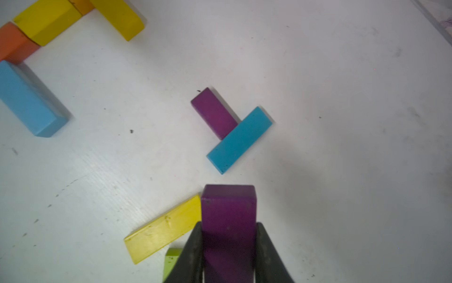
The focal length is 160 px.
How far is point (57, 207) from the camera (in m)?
0.179
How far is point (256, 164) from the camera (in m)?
0.214
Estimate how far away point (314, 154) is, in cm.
22.6
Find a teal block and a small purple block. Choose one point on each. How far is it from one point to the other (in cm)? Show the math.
Teal block: pixel (248, 131), depth ~ 20.3 cm
Small purple block: pixel (206, 103), depth ~ 20.0 cm
Offset across the image ~ 6.3 cm
Depth offset = 20.3 - 20.0 = 0.3 cm
Distance = sqrt(offset across the image**2 + depth offset**2) = sqrt(6.3**2 + 0.3**2) = 6.3 cm
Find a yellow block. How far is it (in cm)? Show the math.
Pixel: (175, 223)
Opposite edges: (158, 217), (173, 240)
Span in pixels = sqrt((173 - 158)**2 + (240 - 217)**2) = 27 px
True span ~ 2.9 cm
Depth = focal length * true span / span in pixels = 160 * 2.9 / 27 = 17.2 cm
